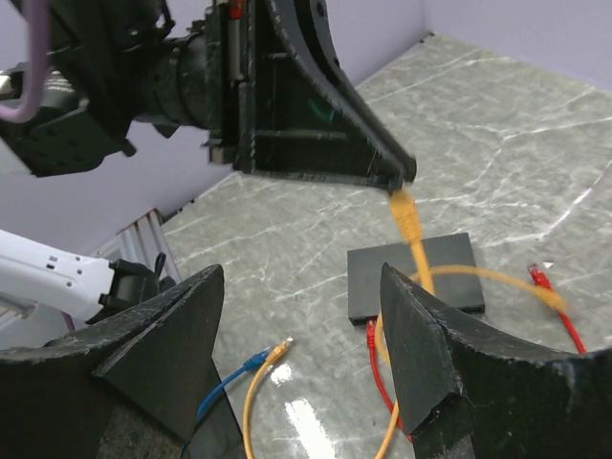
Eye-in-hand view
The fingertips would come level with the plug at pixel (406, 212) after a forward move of 5.1 centimetres.
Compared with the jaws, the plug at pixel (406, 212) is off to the right.
